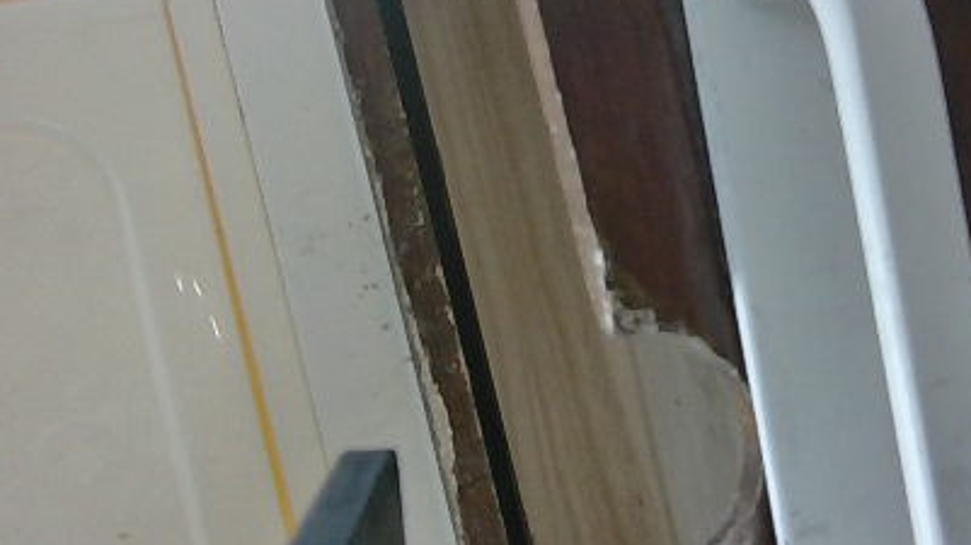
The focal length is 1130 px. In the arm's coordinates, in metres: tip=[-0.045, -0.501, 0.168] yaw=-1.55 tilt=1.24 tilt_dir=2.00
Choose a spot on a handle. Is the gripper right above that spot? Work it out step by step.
Handle: at (855, 323)
Going straight down, the gripper lands at: (740, 450)
Gap right in the picture: about 0.003 m
Gap up in the picture: about 0.021 m
Picture right, in the arm's axes = (cos(yaw), sin(yaw)) = (cos(-1.55), sin(-1.55)) = (0.021, -1.000)
Picture up, in the arm's axes = (-sin(yaw), cos(yaw)) = (1.000, 0.021)
Move = gap right * picture right + gap up * picture up = 0.003 * (0.021, -1.000) + 0.021 * (1.000, 0.021) = (0.021, -0.003) m
Target = tip + move = (-0.045, -0.501) + (0.021, -0.003) = (-0.024, -0.504) m
Distance to move = sqrt(0.021^2 + (-0.003)^2) = 0.021 m
Lined up (within 0.02 m)? 0.021 >= 0.02, so no
